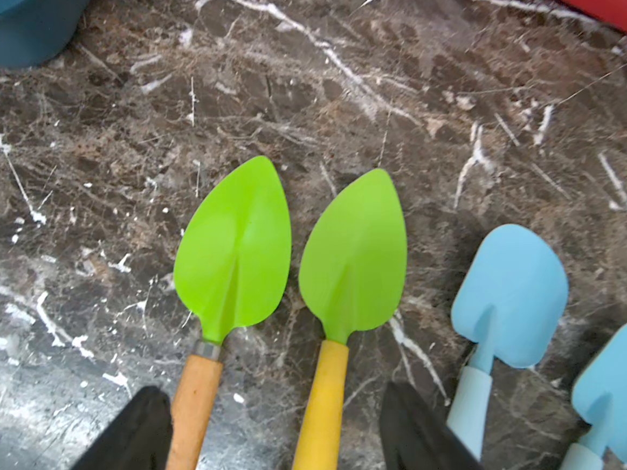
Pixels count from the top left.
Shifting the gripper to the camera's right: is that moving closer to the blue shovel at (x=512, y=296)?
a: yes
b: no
a
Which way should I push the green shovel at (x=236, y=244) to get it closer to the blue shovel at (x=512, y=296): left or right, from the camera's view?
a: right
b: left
a
